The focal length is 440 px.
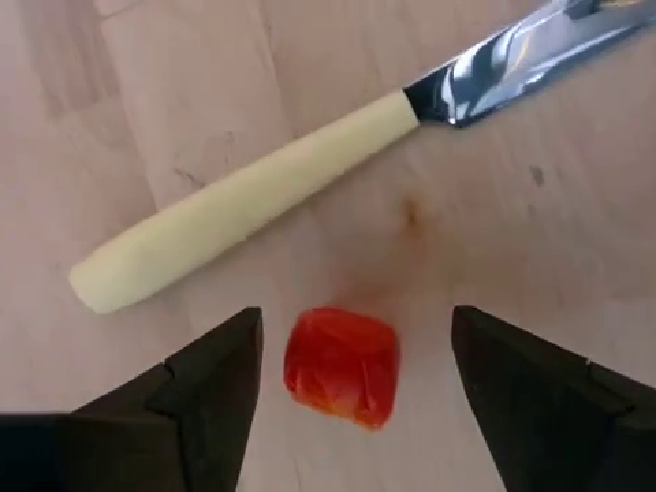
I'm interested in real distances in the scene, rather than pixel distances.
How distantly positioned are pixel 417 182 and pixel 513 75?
0.03m

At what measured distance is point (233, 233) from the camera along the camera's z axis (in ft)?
0.39

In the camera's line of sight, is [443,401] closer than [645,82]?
No

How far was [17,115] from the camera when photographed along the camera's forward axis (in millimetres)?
138

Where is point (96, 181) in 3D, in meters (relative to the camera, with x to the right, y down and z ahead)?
(-0.073, -0.020, 0.135)

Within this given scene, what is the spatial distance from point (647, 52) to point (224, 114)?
102 millimetres

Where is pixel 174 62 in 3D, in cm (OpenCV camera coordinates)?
(-4.4, -5.2, 12.3)

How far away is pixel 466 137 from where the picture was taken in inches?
4.33

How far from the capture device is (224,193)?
116mm

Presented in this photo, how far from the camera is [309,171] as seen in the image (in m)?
0.11

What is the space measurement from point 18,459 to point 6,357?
15.6cm

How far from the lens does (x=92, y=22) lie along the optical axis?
0.415 feet

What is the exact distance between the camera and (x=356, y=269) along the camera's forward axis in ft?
0.40

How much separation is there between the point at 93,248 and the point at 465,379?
0.387ft

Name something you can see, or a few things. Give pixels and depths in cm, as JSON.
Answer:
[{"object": "knife", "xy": [325, 164], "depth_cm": 11.2}]

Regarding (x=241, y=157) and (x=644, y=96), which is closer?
(x=644, y=96)

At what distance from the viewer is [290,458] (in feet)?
0.45

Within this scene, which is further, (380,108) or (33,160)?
(33,160)
